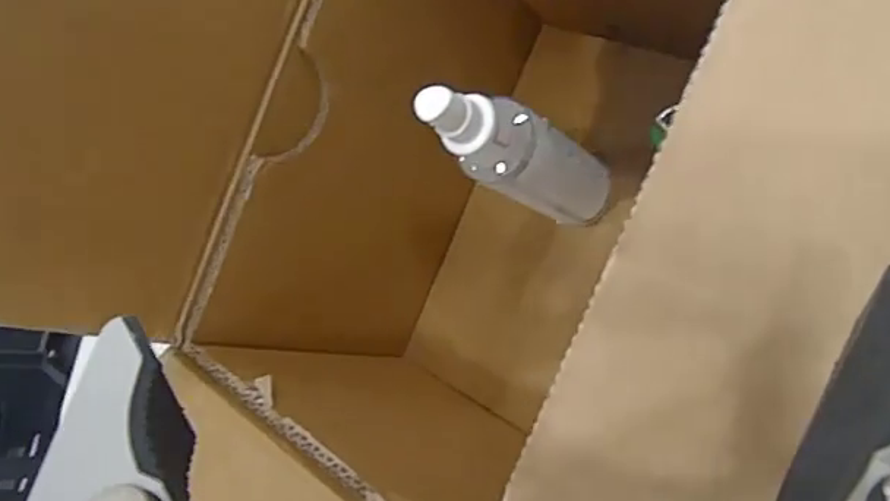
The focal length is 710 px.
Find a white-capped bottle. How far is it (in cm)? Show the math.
Pixel: (501, 144)
Edge pixels: (490, 186), (535, 112)
Size in pixels = sqrt((535 - 490)^2 + (186 - 112)^2) = 87 px
True size ≈ 3.7 cm
Distance = focal length * true size / size in pixels = 710 * 3.7 / 87 = 30.2 cm
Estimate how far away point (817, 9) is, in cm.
12.8
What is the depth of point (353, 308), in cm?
39.1
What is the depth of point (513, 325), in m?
0.40
